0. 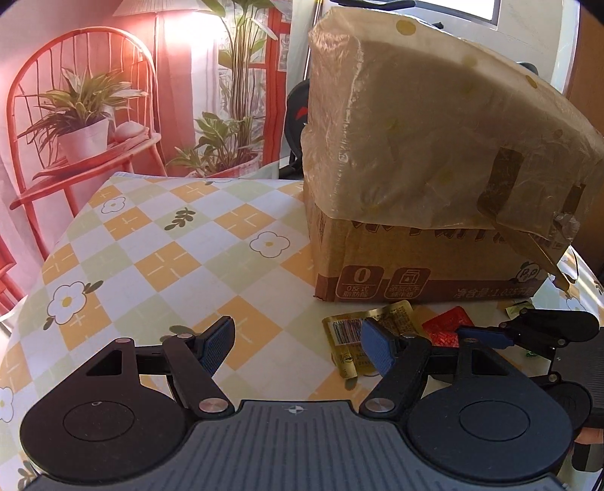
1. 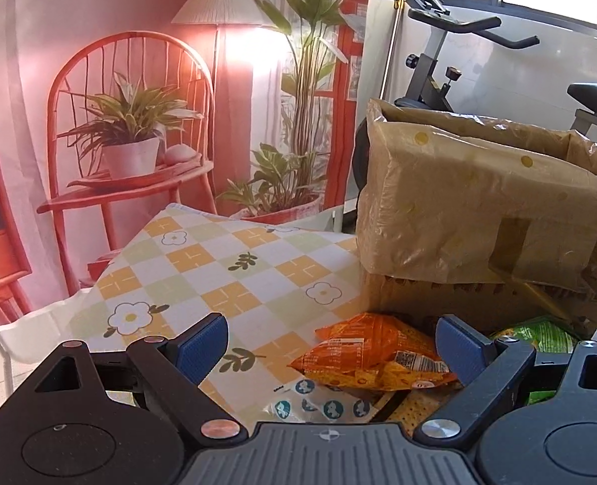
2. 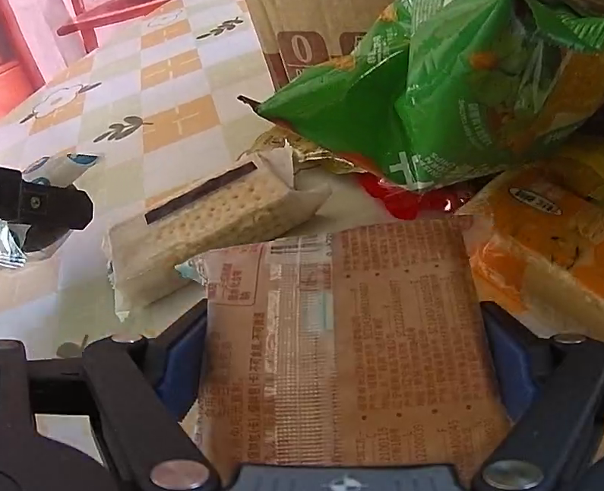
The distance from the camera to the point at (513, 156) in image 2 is 173 millimeters.
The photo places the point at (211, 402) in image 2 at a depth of 115 millimeters.
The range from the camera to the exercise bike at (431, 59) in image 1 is 1114 millimeters.
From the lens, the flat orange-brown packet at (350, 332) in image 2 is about 123 millimeters away.
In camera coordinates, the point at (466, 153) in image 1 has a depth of 261 millimeters.
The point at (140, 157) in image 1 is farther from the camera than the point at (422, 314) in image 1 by 443 millimeters.
